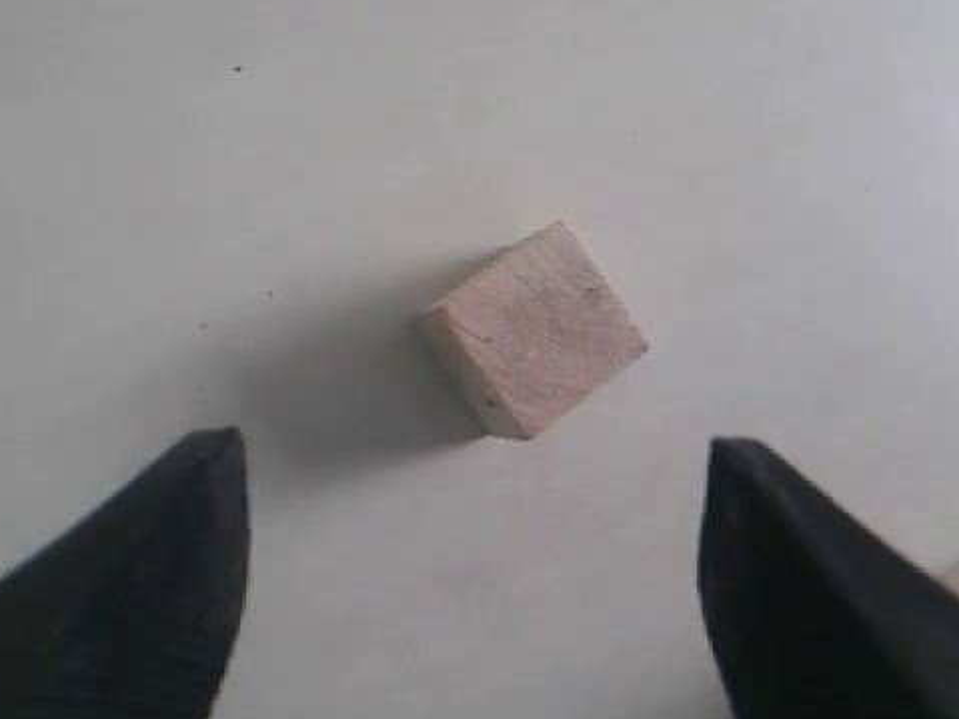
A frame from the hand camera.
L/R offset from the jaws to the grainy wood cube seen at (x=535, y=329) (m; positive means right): 0.012
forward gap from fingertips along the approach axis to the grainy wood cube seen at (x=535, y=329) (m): 0.112
